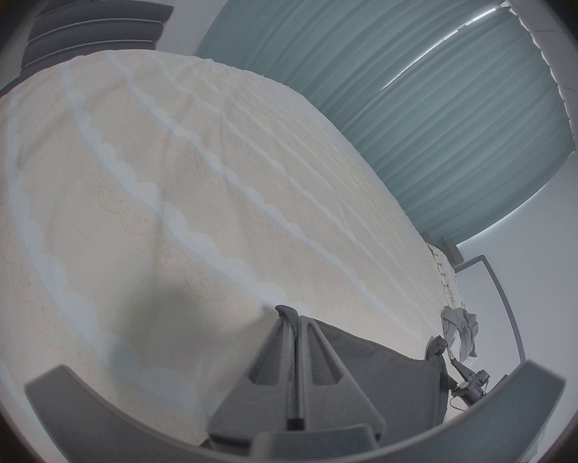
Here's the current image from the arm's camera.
[request] Please estimate how far the point at <362, 134> lies from the point at <349, 102>.
a) 27.3 cm
b) 52.4 cm
[reply] a)
[request] Distance of the point at <185, 287> relative to the point at <339, 210>?
a) 23.9 cm
b) 38.8 cm
c) 14.7 cm
[reply] a)
[request] For the point at <229, 183> and the point at <339, 210>, which is farther from the camera?
a) the point at <229, 183>
b) the point at <339, 210>
[reply] b)
[request] What is the true 3D distance from the point at <358, 257> to the point at <229, 183>?
a) 5.8 cm
b) 35.3 cm
c) 19.3 cm
d) 10.6 cm
[reply] c)
